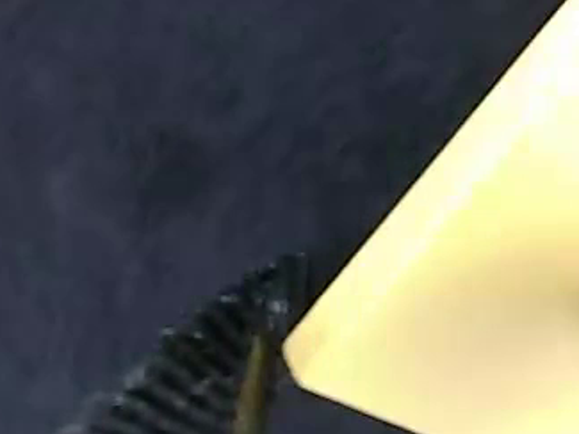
How far off is the yellow triangle near column 521, row 237 from whoever took this picture?
A: 17 centimeters B: 11 centimeters
-> B
Is the surface at column 366, row 221 or is the surface at column 540, row 80 the farther one from the camera?
A: the surface at column 366, row 221 B: the surface at column 540, row 80
-> A
From the camera, how far is the surface at column 537, row 223?
A: 11 centimeters B: 20 centimeters
-> A
How far away from the viewer does the surface at column 259, row 335 sit?
A: 11 centimeters B: 6 centimeters
-> A
Depth to the surface at column 358, row 420, please.
A: 33 centimeters B: 15 centimeters
-> B
At what distance from the camera does the surface at column 65, row 16 appear?
A: 11 centimeters B: 18 centimeters C: 27 centimeters
-> A
